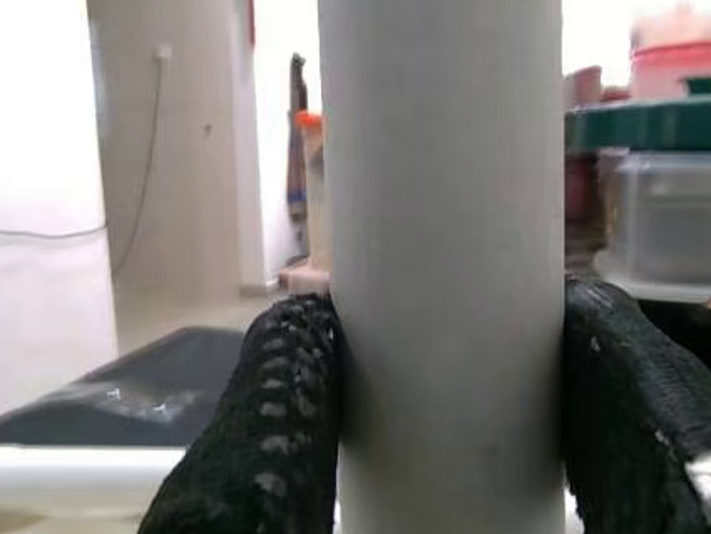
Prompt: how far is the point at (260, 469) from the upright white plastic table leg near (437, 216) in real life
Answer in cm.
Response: 3.5

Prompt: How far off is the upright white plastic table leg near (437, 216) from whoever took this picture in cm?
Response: 7.9

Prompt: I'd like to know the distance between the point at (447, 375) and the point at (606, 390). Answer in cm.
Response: 1.8

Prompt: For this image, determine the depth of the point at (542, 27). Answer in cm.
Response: 7.9

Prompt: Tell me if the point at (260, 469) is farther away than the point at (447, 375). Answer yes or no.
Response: no

